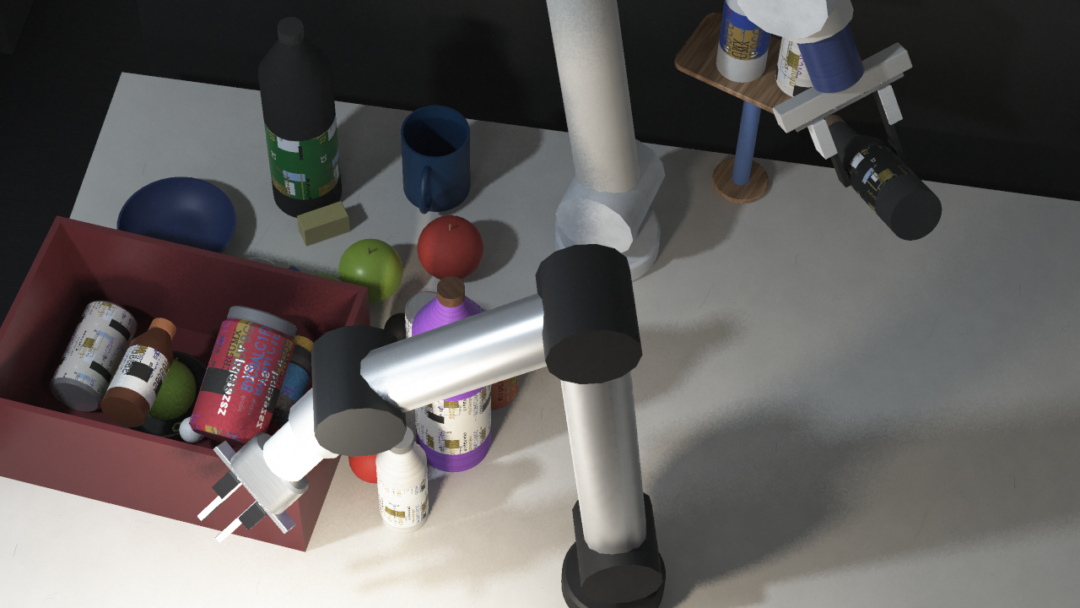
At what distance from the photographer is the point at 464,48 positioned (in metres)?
2.88

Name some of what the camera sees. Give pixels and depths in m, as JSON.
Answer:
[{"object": "bottle", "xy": [299, 122], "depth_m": 2.546}]

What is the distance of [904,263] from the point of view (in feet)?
8.81

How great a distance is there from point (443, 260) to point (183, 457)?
0.45 metres

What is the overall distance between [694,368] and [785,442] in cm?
14.7

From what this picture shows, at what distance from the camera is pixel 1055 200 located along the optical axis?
2.75m

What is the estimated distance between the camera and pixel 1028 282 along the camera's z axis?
2.67 metres

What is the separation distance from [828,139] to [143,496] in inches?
34.27

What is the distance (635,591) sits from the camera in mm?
2322

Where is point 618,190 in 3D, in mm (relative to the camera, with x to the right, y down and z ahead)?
(95, -136, 2546)

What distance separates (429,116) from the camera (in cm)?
268.7

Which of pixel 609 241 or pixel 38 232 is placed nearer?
pixel 609 241

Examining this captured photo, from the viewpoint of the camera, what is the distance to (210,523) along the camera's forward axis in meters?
2.43

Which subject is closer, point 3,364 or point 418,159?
point 3,364

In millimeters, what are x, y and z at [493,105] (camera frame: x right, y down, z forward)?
(-65, -276, 2963)

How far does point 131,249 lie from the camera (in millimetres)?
2484

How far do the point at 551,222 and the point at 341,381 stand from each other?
718 mm
